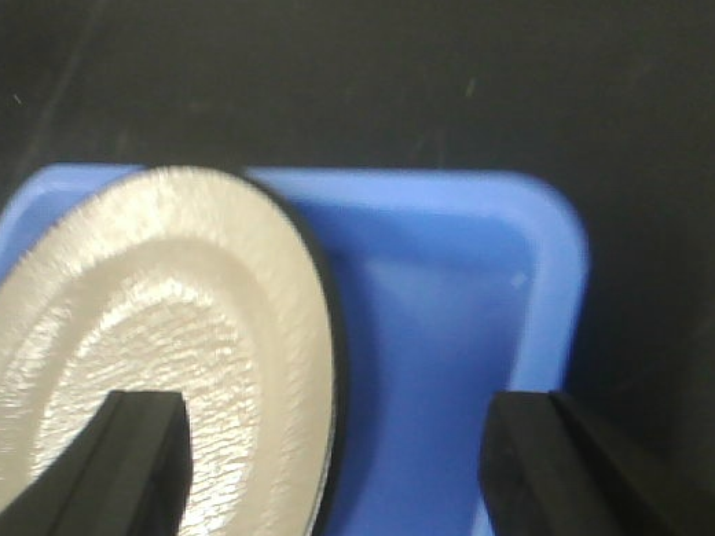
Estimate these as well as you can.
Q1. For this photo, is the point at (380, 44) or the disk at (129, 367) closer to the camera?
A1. disk at (129, 367)

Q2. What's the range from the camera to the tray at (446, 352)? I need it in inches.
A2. 9.9

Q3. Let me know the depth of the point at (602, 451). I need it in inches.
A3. 3.6

